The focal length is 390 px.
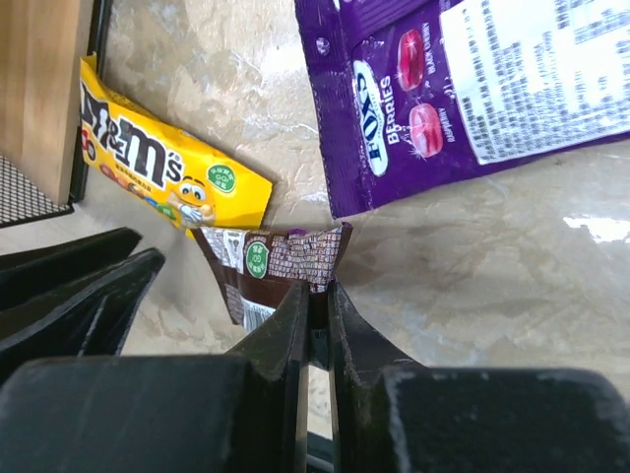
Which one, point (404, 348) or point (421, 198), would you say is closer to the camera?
point (421, 198)

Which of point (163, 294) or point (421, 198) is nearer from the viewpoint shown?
point (421, 198)

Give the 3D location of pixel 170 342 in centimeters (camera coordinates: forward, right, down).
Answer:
(28.2, -11.1, 7.3)

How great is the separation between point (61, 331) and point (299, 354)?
0.467 feet

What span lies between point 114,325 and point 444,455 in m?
0.21

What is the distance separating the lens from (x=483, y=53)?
112 mm

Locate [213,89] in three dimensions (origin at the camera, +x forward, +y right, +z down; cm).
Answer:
(19.6, -5.6, -7.8)

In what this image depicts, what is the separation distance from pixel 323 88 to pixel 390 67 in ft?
0.09

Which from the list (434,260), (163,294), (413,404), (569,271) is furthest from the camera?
(163,294)

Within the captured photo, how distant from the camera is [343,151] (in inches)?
5.99

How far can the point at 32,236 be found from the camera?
12.93 inches

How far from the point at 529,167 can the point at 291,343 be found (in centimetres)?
11.2

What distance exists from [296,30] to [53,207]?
21.3 cm

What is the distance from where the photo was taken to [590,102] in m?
0.11

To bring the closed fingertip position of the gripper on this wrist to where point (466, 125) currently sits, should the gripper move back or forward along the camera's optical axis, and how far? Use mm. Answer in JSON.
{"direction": "back", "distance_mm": 26}

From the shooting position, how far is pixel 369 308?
0.19m

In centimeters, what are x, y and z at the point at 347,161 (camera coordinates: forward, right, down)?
(15.4, 1.0, -3.2)

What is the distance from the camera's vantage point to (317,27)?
0.14 metres

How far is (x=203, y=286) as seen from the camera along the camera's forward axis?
0.25 m

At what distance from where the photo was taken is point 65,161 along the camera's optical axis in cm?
25.0

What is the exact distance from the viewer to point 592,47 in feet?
0.34

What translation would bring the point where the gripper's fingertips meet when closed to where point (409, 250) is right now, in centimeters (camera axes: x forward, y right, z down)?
(2.4, 4.0, -1.4)

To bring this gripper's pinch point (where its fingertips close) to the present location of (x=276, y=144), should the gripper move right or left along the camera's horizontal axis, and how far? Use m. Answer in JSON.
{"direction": "left", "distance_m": 0.021}

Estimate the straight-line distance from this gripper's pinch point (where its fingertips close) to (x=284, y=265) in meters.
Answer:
0.02

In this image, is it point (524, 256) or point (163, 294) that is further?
point (163, 294)

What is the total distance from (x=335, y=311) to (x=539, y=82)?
0.288ft

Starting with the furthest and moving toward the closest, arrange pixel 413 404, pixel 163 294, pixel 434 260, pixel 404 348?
pixel 163 294 → pixel 404 348 → pixel 434 260 → pixel 413 404
